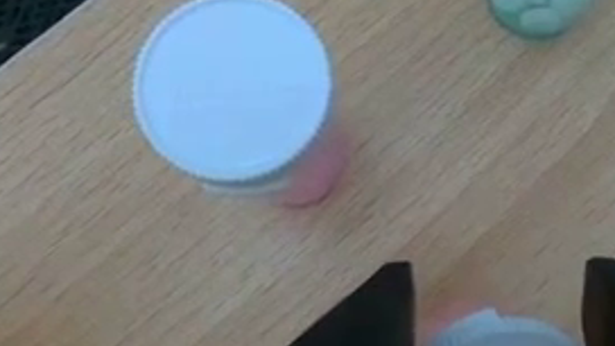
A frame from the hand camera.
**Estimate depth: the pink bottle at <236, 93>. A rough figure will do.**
From the look of it, the pink bottle at <236, 93> is 10cm from the camera.

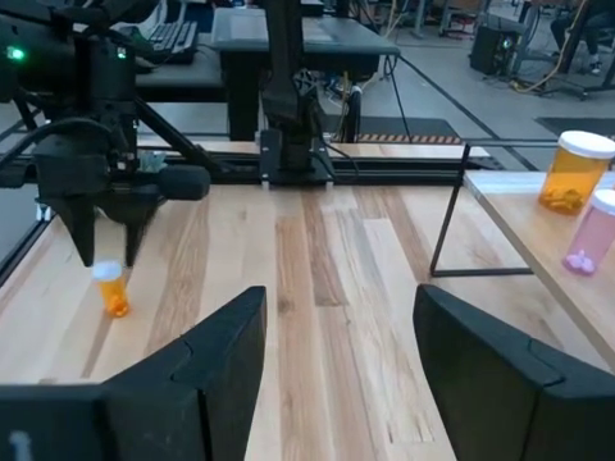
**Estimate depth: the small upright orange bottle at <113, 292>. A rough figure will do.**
From the look of it, the small upright orange bottle at <113, 292> is 43cm from the camera.

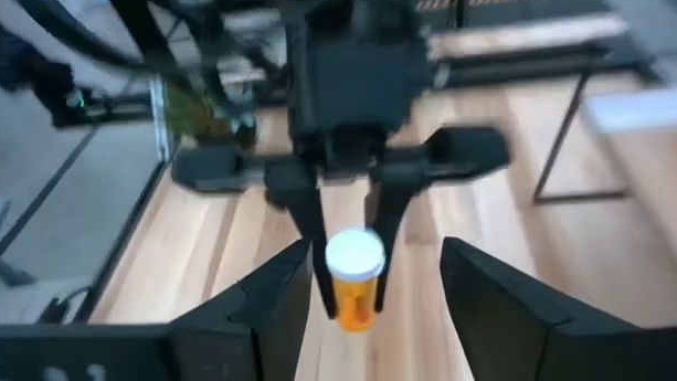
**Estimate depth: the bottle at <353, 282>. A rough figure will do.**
From the look of it, the bottle at <353, 282> is 16cm from the camera.

